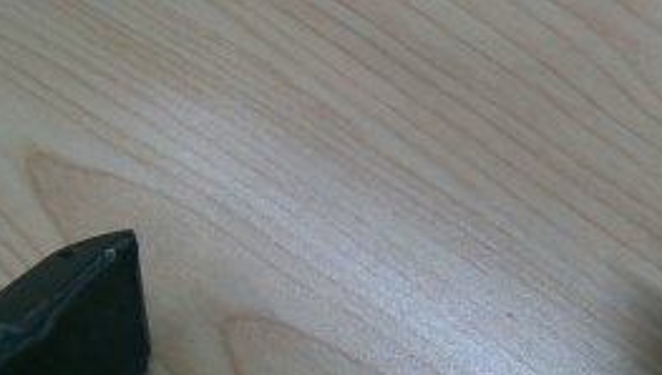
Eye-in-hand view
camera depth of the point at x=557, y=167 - 10.9 cm
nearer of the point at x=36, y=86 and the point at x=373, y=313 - the point at x=373, y=313
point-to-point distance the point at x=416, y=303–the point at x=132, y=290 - 4.8 cm
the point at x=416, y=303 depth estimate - 9.7 cm
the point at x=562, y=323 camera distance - 9.4 cm
